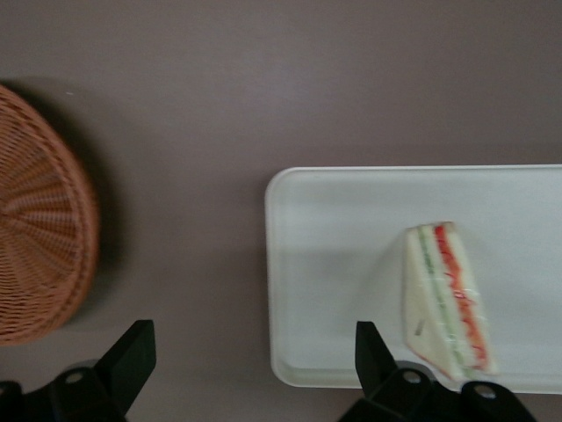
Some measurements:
Input: lateral delta fingertips to the basket @ (49, 219)
No need to be exact. Answer in a sentence.
Output: The side-to-side move that centers the gripper on the basket @ (49, 219) is 0.25 metres left.
Input: lateral delta fingertips to the tray @ (336, 220)
No need to be exact. Answer in a sentence.
Output: The side-to-side move that centers the gripper on the tray @ (336, 220) is 0.07 metres right.
Input: What's the depth to the tray @ (336, 220)? No need to be exact. Answer in a sentence.
Output: Seen from the camera, the tray @ (336, 220) lies at a depth of 0.37 metres.
Input: As the gripper's camera sees it, which way, up or down, to aim at the basket @ (49, 219)? Answer in a sentence.
Output: Pointing the TCP at the basket @ (49, 219) means moving it in the image up.
Input: Along the line the hand is pointing, how far ahead of the fingertips does the basket @ (49, 219) lie? No need to be exact. Answer in a sentence.
Output: Ignoring sideways offset, the basket @ (49, 219) is ahead of the fingertips along the approach axis by 0.22 metres.
